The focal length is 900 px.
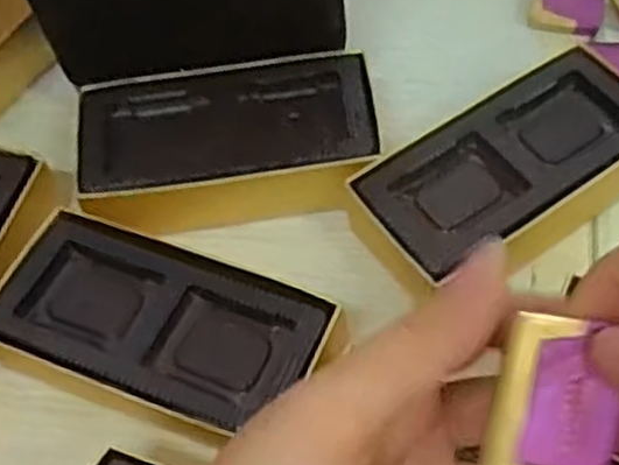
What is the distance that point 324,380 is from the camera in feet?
0.625

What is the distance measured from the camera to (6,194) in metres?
0.346

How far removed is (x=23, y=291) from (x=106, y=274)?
28 mm

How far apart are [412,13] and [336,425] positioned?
266mm

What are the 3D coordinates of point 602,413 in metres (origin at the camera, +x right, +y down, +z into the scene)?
(0.069, 0.043, 0.206)

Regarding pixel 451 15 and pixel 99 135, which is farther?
pixel 451 15

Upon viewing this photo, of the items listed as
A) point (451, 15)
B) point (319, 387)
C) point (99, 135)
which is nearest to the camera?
point (319, 387)

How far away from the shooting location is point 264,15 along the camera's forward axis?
362 mm

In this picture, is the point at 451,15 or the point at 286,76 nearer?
the point at 286,76

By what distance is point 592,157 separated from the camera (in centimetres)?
33.2

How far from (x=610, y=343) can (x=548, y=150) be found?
0.490 feet

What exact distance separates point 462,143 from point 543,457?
16.0 centimetres

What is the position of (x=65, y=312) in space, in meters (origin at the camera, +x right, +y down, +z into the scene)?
(-0.083, 0.028, 0.321)

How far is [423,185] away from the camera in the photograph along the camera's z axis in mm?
333

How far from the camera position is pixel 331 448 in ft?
0.611

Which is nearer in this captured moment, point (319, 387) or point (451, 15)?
point (319, 387)

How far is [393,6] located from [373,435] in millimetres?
266

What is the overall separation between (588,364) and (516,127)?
15.5 cm

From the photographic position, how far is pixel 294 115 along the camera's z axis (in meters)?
0.353

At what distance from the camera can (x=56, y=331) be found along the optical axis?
31.8 centimetres

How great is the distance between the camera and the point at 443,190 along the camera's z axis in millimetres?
331

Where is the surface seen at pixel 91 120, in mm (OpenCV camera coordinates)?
(-83, -42, 362)

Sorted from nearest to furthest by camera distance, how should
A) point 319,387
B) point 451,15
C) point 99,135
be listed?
point 319,387 < point 99,135 < point 451,15
